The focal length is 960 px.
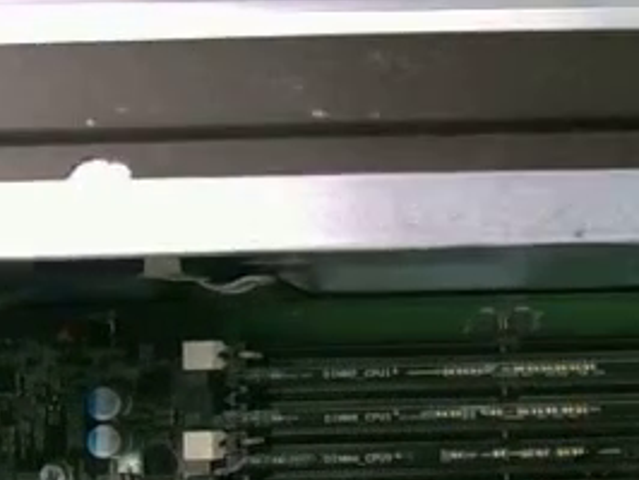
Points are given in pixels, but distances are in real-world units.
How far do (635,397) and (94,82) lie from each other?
0.167 metres

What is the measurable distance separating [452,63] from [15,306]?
171 mm

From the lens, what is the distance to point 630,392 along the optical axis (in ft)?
0.713

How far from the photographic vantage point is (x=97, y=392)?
23.2 cm

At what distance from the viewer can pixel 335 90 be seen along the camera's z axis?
0.084 m

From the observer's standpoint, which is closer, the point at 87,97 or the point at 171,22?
the point at 87,97

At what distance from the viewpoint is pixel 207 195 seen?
0.086 meters

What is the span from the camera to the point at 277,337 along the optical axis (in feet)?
0.766

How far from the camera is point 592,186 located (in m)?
0.081

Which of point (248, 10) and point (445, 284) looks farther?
point (248, 10)

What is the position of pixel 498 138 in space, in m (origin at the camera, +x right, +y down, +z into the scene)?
(0.015, -0.009, 0.082)

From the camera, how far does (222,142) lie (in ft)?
0.283

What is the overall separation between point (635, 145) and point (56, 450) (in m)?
0.193

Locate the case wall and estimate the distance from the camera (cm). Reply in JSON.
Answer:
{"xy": [496, 97], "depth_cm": 8.2}

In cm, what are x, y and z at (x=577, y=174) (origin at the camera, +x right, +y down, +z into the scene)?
(2.2, -0.6, 8.1)

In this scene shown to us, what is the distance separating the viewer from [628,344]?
219 mm

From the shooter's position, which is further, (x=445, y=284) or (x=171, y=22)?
(x=171, y=22)
